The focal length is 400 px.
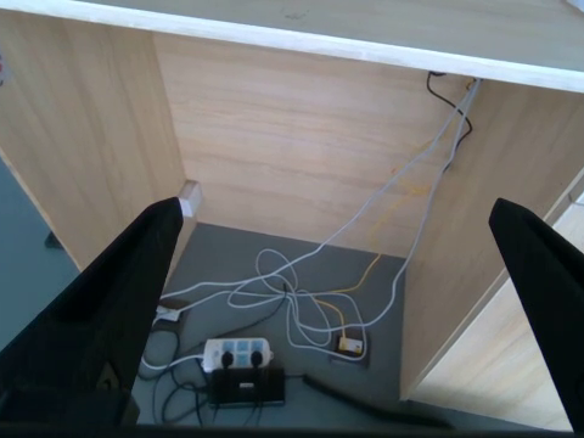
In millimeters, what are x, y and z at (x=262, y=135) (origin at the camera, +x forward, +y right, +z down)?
(1074, -75, -217)

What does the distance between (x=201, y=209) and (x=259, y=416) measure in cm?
65.3

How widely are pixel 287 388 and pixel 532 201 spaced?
80.6cm

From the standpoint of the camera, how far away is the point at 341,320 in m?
1.203

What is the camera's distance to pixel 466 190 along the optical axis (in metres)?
0.834

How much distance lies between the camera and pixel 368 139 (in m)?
1.017

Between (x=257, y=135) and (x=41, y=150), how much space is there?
529 millimetres

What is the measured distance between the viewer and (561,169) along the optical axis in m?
0.495

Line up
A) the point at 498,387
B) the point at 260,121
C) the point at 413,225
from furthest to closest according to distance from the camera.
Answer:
the point at 413,225, the point at 260,121, the point at 498,387

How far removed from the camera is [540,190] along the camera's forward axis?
53.4cm

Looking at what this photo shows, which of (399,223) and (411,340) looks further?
(399,223)

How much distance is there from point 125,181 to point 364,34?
2.345 ft

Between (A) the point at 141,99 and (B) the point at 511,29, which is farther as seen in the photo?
(A) the point at 141,99

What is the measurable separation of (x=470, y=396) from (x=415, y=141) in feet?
2.054

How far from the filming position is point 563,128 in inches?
19.88

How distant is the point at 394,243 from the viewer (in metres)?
1.291

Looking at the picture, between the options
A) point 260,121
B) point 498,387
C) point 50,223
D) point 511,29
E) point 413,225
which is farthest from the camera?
point 413,225

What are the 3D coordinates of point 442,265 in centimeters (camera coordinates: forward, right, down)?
(91.1, 34.5, 10.8)

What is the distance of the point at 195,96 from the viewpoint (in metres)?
1.019

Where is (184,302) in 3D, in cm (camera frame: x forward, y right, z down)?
(124.1, -32.2, 25.4)

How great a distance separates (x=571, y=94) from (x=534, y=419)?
2.787 ft

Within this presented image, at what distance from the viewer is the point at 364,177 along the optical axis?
111.5 cm

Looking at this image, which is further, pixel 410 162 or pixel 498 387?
pixel 410 162
